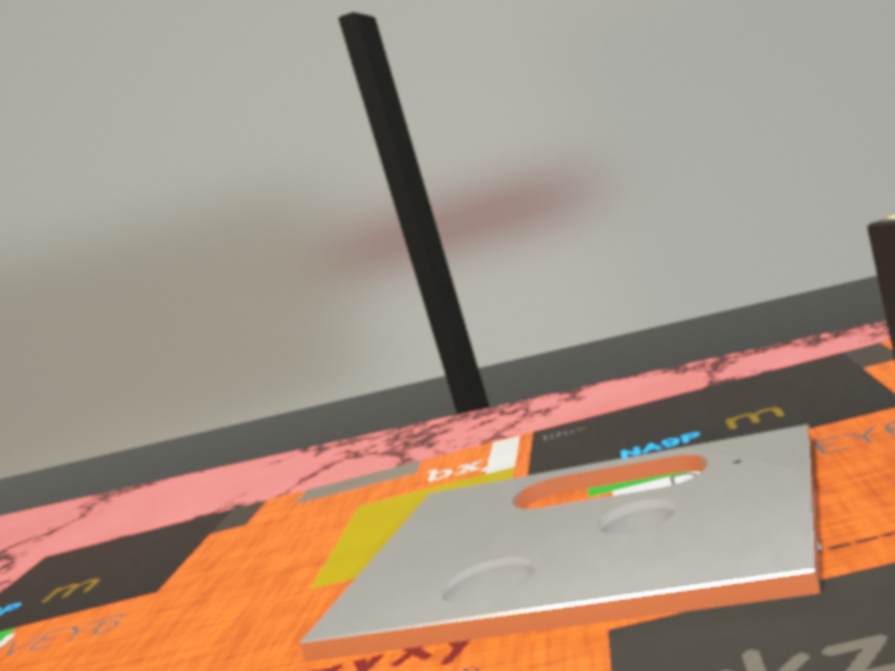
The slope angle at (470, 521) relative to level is 0 degrees.
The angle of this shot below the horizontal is 8 degrees.
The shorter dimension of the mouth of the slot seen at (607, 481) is 3.8 centimeters.
